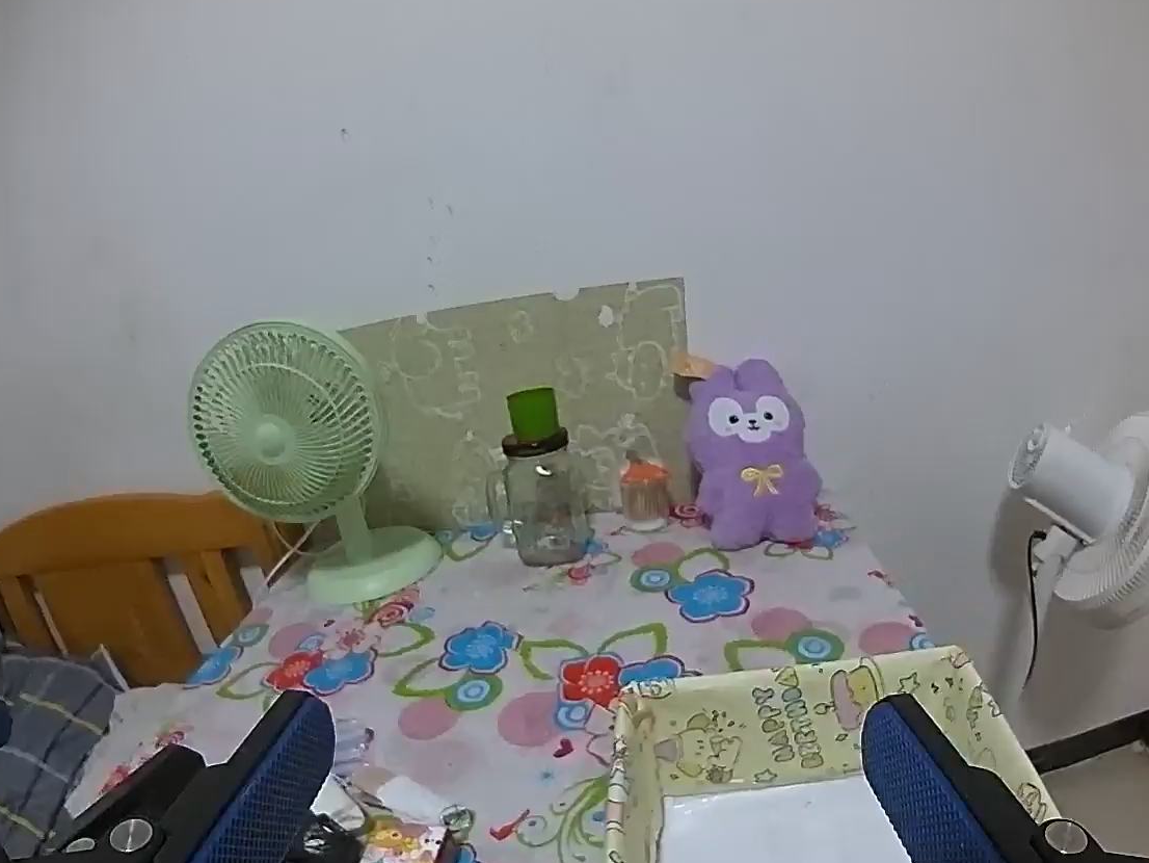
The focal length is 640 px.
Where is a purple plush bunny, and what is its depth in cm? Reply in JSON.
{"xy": [759, 486], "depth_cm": 65.9}
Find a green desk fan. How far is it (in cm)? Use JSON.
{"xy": [287, 420], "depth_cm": 55.8}
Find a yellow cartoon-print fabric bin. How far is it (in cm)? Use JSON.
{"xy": [789, 725], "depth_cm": 33.1}
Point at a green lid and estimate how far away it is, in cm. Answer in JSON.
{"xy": [535, 420], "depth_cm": 65.6}
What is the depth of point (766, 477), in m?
0.66
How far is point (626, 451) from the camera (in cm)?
80.2
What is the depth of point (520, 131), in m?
0.65
